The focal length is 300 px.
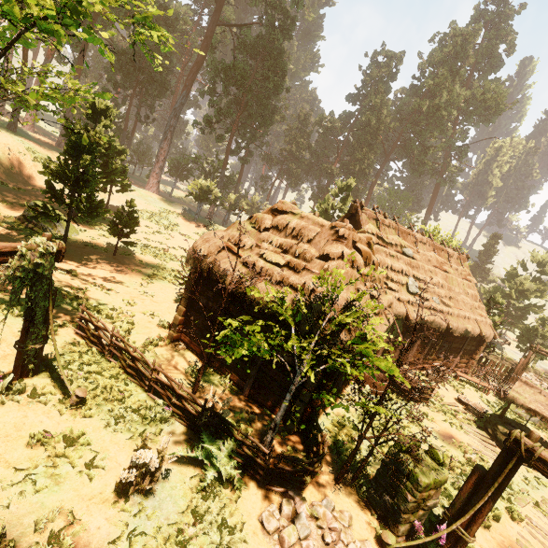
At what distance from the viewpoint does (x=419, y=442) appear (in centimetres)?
753

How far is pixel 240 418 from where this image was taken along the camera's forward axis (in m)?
8.91

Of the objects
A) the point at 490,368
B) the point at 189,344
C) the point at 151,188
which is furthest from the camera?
the point at 151,188

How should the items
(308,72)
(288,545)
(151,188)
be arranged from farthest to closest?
(308,72), (151,188), (288,545)

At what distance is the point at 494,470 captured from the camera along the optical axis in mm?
6700

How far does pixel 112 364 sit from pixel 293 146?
165ft

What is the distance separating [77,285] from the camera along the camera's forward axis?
13.4m

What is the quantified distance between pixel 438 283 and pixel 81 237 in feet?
75.2

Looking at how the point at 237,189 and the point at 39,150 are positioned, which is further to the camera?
the point at 237,189

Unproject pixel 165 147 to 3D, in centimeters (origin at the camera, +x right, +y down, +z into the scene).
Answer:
(-1440, -1686, 3945)

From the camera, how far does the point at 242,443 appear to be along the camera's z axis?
7202 mm

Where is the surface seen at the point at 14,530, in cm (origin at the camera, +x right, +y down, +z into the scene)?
(-415, 410, 476)

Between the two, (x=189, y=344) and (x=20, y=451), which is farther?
(x=189, y=344)

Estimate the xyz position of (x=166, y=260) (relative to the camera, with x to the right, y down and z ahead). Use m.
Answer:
(-7.63, -0.93, 21.13)

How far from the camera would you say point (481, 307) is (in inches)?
836

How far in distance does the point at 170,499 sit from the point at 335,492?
4176 millimetres

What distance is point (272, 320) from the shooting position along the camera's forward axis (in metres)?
9.66

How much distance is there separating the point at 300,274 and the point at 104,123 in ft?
65.4

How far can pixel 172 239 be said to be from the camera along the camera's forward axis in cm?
2775

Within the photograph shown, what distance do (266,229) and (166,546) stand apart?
28.7 ft

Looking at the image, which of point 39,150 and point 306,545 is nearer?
point 306,545

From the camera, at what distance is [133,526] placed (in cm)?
536

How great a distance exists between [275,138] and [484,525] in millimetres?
76790
